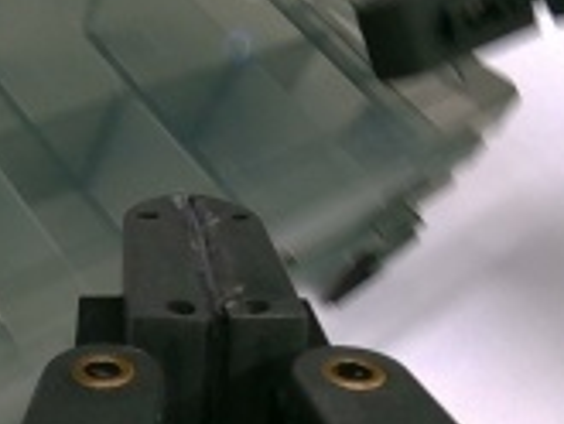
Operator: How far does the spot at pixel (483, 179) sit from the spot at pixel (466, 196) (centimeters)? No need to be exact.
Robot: 2 centimeters
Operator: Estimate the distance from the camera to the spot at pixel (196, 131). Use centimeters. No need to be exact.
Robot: 25 centimeters
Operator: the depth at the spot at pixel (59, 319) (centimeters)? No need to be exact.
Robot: 16 centimeters
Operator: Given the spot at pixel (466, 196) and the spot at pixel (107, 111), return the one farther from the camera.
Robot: the spot at pixel (466, 196)
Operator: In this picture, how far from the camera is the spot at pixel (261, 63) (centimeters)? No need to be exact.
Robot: 24 centimeters
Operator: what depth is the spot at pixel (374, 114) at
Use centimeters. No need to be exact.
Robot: 25 centimeters
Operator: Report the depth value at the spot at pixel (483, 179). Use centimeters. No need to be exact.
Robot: 34 centimeters
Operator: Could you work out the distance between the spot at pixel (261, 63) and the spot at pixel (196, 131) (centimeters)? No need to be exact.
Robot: 3 centimeters
